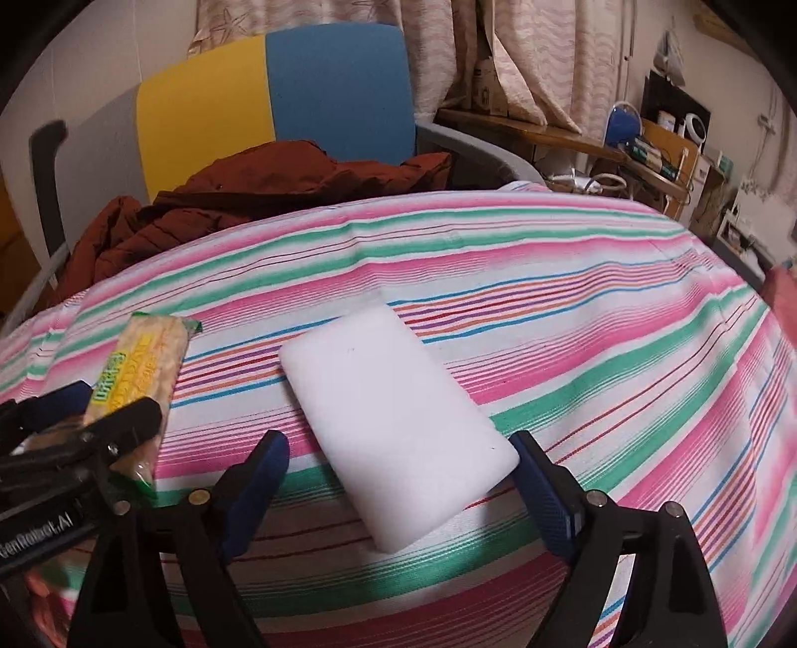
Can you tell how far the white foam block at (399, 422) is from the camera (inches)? approximately 4.1in
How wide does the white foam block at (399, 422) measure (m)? approximately 0.056m
